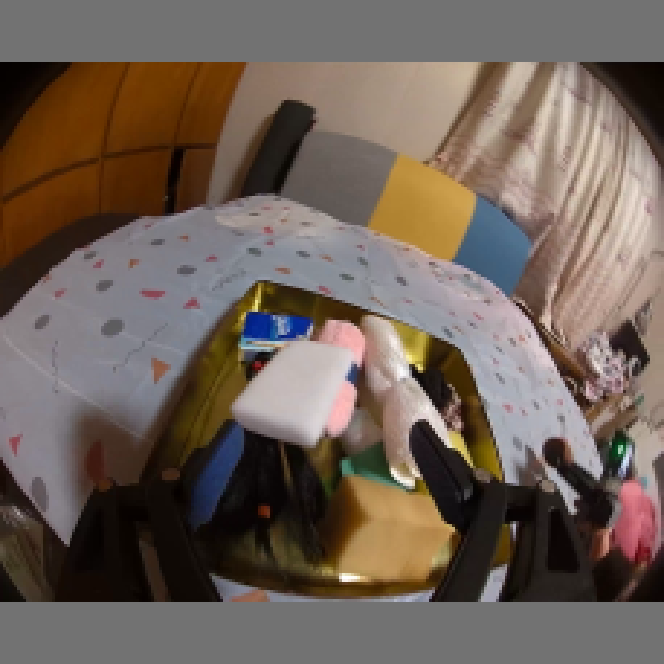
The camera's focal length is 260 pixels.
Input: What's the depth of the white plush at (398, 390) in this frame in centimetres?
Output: 19.7 centimeters.
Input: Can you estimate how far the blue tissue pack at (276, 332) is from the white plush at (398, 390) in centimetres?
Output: 12.8 centimeters.
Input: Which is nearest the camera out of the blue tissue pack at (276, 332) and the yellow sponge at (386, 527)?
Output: The yellow sponge.
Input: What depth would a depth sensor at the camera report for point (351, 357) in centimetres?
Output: 21.3 centimeters.
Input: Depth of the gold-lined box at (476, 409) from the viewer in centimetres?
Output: 24.4 centimeters.
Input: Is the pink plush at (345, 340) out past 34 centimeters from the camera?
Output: No.
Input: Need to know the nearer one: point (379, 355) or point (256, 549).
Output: Point (256, 549).
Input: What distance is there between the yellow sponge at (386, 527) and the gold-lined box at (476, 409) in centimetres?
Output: 18.7 centimeters.
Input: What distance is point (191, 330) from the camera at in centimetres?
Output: 25.6 centimeters.
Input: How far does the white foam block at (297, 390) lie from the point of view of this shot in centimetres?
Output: 16.4 centimeters.
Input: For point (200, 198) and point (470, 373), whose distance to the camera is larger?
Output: Point (200, 198).
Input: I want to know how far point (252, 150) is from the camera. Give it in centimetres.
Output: 95.3 centimeters.
